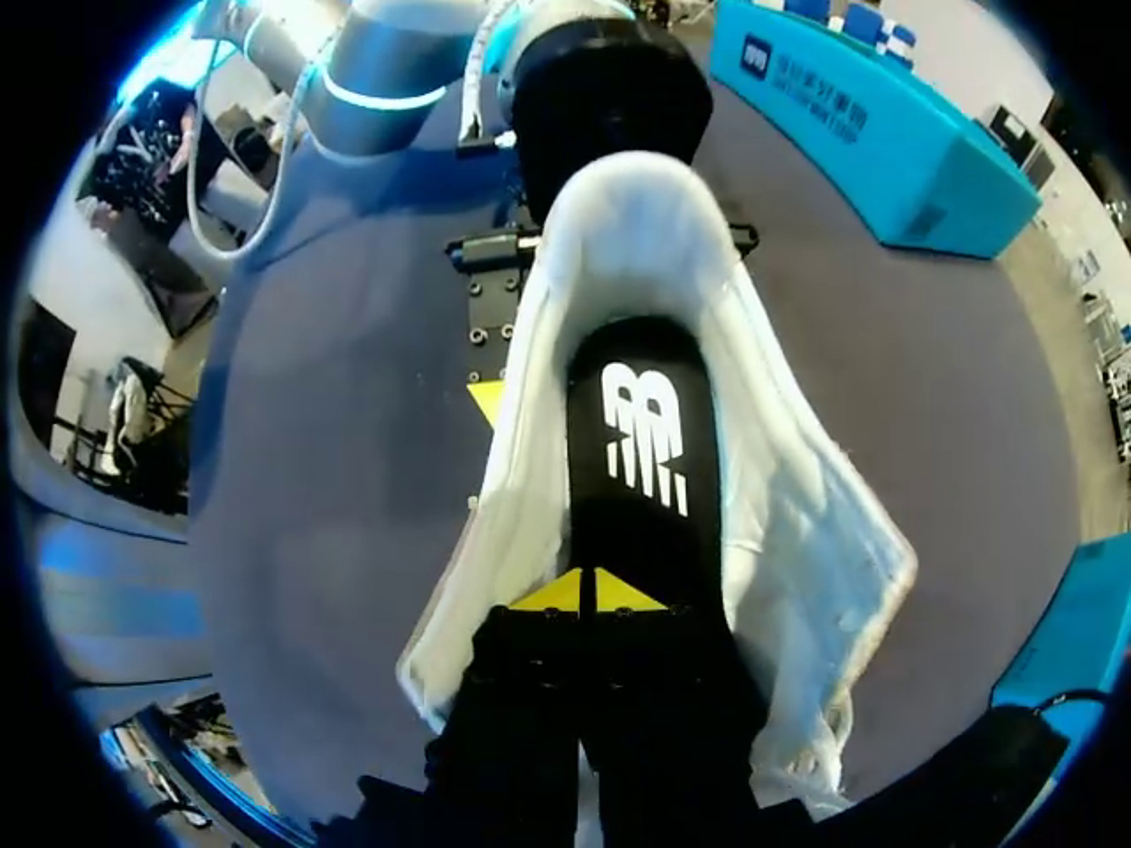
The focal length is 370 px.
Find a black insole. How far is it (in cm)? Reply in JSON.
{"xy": [645, 513], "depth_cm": 13.4}
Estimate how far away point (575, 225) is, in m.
0.08
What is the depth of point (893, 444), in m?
0.17
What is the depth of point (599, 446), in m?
0.14
